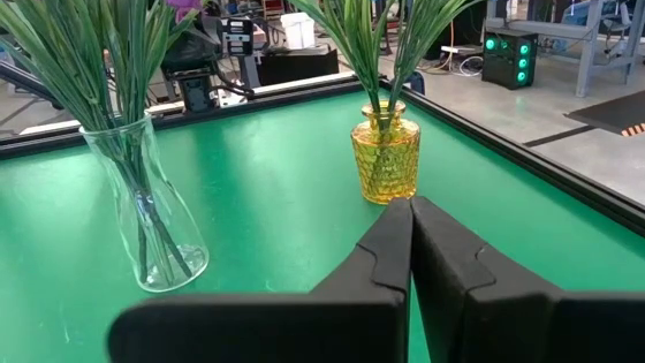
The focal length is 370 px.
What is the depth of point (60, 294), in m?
0.314
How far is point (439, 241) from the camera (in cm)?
7.6
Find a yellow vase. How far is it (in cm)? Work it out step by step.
Pixel: (385, 136)
Endpoints: (356, 157), (418, 145)
Span in pixels = √((418 - 356)² + (157 - 145)²) = 63 px
Physical span ≈ 6.6 cm
Distance = focal length × physical span / span in pixels = 370 × 6.6 / 63 = 38.8 cm
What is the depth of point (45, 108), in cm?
336.0
